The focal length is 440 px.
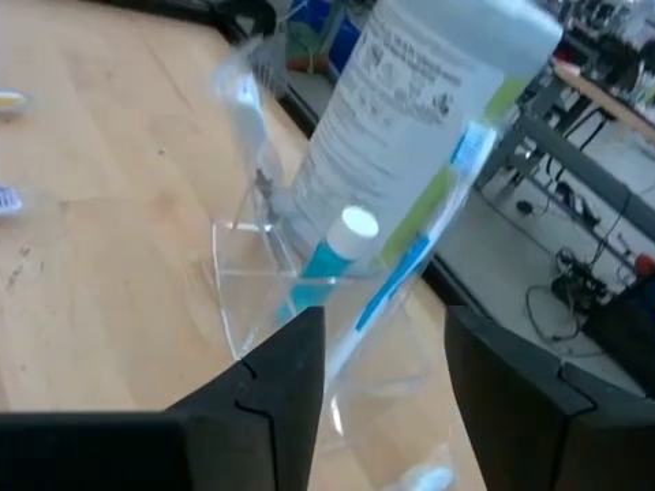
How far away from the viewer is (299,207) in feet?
1.07

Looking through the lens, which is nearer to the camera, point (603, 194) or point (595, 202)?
point (603, 194)

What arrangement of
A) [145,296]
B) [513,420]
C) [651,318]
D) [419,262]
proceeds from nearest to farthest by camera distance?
[513,420] < [419,262] < [145,296] < [651,318]

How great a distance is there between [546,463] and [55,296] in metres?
0.25

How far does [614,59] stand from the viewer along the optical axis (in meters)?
2.29

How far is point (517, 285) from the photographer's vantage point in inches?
83.83

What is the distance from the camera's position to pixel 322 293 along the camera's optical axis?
25.8 cm

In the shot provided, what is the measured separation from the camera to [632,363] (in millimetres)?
1976

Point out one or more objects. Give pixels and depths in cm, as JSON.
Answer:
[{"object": "blue toothbrush", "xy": [415, 262], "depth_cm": 22.5}, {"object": "teal white-capped tube", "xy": [330, 259], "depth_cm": 23.9}]

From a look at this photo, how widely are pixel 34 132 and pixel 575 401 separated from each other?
367 millimetres

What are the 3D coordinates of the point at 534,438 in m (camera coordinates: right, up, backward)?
(0.031, -0.029, -0.065)

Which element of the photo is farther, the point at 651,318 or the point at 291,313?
the point at 651,318

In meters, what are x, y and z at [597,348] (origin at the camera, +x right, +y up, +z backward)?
(1.270, -0.486, -2.016)

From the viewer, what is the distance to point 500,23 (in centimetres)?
22.0

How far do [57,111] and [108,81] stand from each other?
7.3 centimetres

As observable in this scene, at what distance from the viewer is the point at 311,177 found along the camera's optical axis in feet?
1.03

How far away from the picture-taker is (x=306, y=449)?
0.08m

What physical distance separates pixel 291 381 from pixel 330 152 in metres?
0.24
